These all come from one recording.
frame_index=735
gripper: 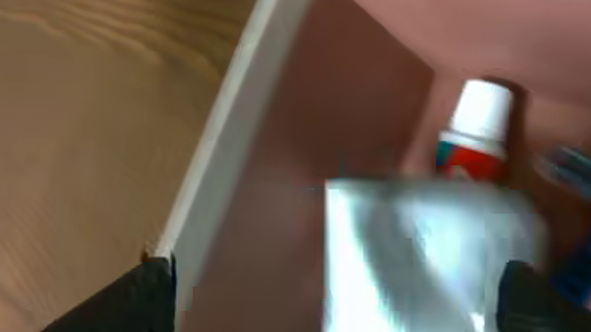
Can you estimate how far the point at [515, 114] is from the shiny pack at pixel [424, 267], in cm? 6.5 cm
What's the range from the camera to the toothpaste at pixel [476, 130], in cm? 15.1 cm
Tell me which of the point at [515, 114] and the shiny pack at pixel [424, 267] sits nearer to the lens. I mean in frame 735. the shiny pack at pixel [424, 267]
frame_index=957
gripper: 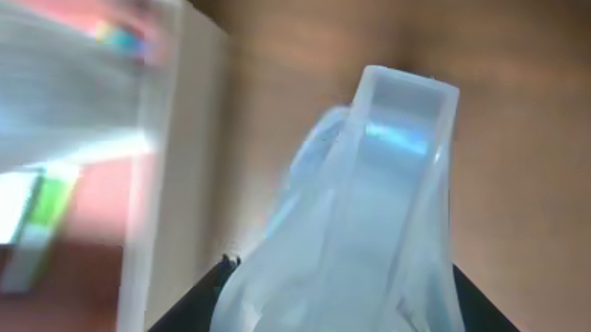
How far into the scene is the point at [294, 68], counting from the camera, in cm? 33.3 cm
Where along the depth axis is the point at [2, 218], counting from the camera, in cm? 32.1 cm
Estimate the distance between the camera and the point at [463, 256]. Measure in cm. 31.5 cm
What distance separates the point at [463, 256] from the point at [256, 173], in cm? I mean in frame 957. 14.7 cm
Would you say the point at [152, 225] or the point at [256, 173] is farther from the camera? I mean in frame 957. the point at [256, 173]
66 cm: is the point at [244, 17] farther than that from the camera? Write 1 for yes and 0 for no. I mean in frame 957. 0
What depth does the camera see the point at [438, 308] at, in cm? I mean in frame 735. 13.6 cm
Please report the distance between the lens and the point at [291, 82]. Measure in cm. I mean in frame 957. 33.4 cm
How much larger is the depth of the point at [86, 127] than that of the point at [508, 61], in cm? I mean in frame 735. 21.1 cm
